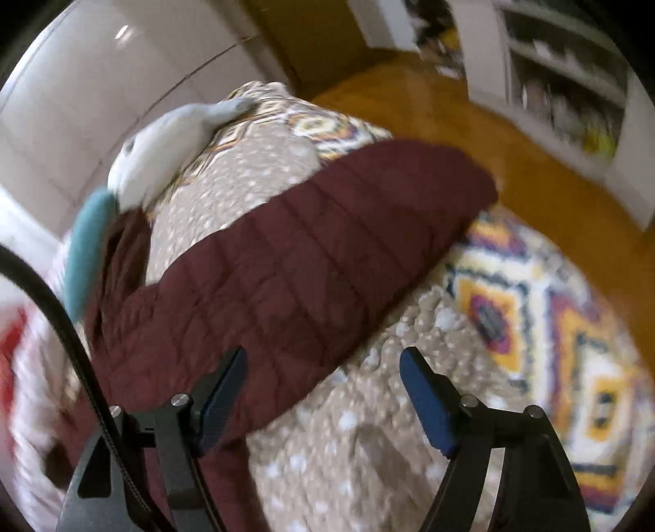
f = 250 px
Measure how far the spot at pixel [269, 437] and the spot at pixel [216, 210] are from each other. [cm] 31.5
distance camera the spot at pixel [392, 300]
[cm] 17.3
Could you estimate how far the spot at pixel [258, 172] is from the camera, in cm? 34.4
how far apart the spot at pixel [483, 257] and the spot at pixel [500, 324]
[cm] 5.6
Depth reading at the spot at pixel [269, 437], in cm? 16.8
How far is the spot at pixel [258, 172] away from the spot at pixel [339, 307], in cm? 27.2
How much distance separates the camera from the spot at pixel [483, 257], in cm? 17.0
